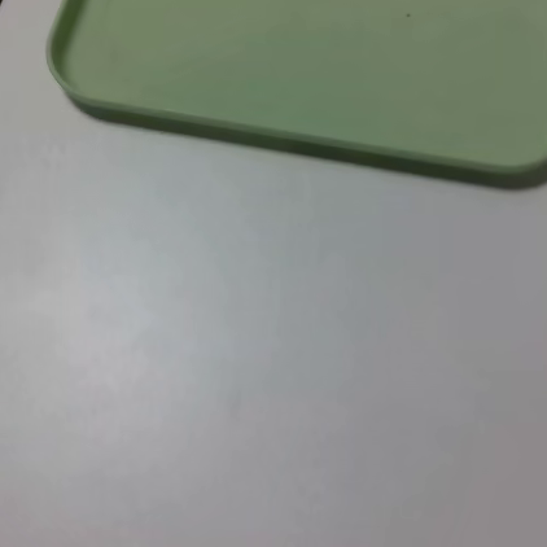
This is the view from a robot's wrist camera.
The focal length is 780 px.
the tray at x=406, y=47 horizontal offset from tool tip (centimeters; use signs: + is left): -8
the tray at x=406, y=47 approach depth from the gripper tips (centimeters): 30
